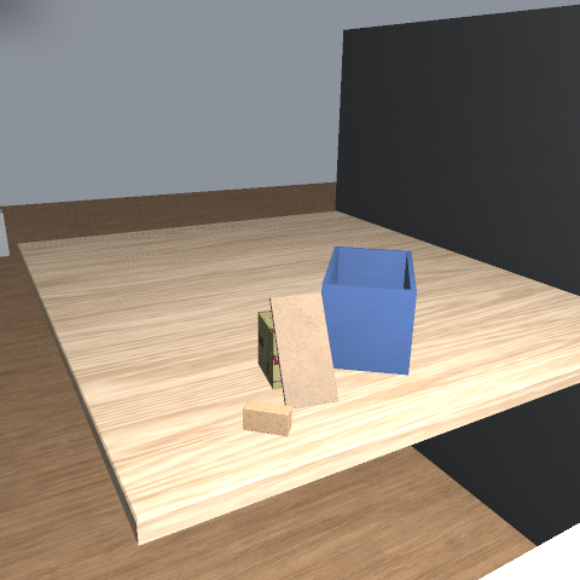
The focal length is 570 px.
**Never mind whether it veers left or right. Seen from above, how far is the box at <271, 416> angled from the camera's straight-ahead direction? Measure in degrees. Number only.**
76

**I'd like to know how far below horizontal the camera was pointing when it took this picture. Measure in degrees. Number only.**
20

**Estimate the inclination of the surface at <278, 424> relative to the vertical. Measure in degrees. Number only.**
0

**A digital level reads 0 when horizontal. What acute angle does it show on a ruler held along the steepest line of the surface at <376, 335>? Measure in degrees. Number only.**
90

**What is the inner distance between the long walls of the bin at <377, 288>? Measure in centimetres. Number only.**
11.2

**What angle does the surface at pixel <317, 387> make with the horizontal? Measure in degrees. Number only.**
58

